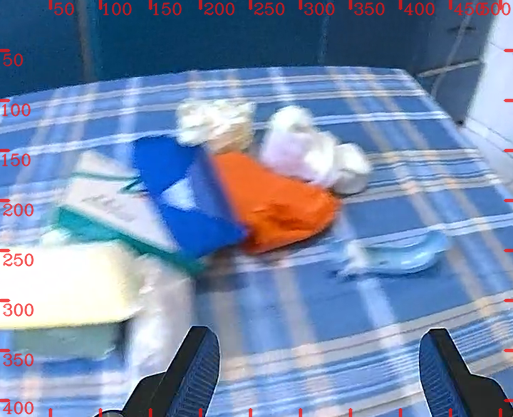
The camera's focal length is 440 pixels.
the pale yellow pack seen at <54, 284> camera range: 0.19 metres
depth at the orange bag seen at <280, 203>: 0.26 metres
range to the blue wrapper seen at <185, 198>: 0.23 metres
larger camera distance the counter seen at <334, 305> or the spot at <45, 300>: the counter seen at <334, 305>
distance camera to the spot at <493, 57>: 1.27 metres
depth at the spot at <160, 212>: 0.24 metres
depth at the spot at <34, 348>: 0.20 metres
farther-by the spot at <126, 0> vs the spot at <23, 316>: 0.39 metres
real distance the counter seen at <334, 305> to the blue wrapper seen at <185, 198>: 0.10 metres
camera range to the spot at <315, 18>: 0.81 metres
